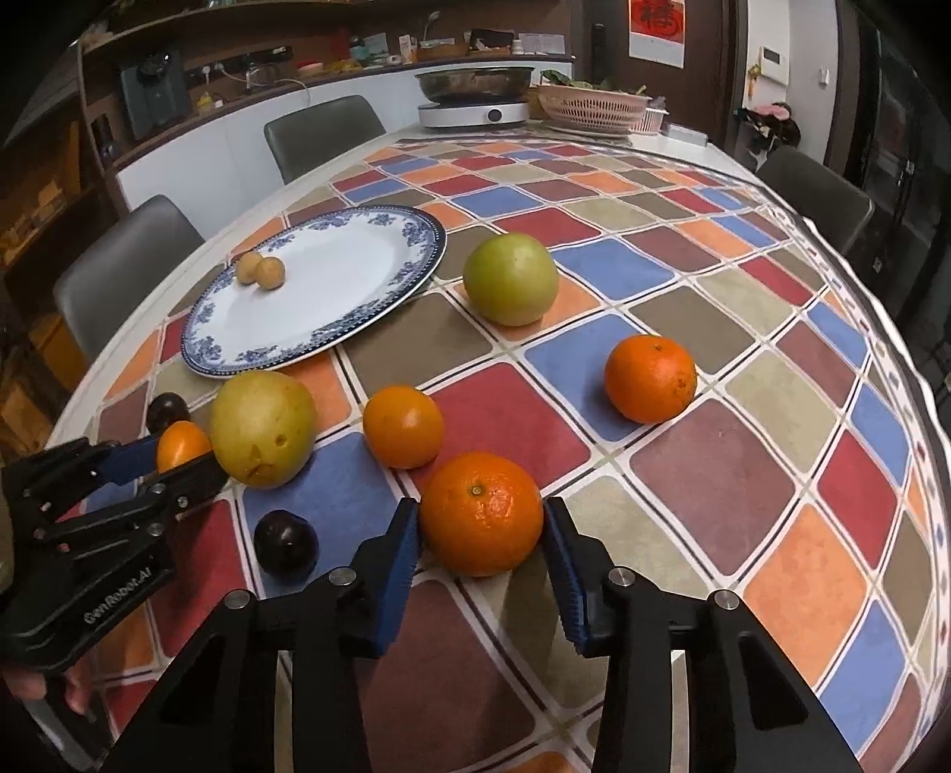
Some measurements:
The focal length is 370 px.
Prompt: The yellow-green fruit seen at [262, 430] or the dark fruit seen at [285, 540]: which is more compact in the real world? Return JSON.
Response: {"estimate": "dark fruit"}

Prompt: What is the depth of the dark fruit seen at [285, 540] relative to the plate seen at [355, 264], as seen from the camera: farther or closer? Return JSON.
Response: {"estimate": "closer"}

Prompt: camera-relative depth of the small orange fruit seen at [480, 505] versus the plate seen at [355, 264]: closer or farther? Return JSON.
Response: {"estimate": "closer"}

Prompt: In camera depth, does carrying the yellow-green fruit seen at [262, 430] to the plate seen at [355, 264] take it farther from the lens or closer to the lens? Return JSON.
Response: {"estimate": "farther"}

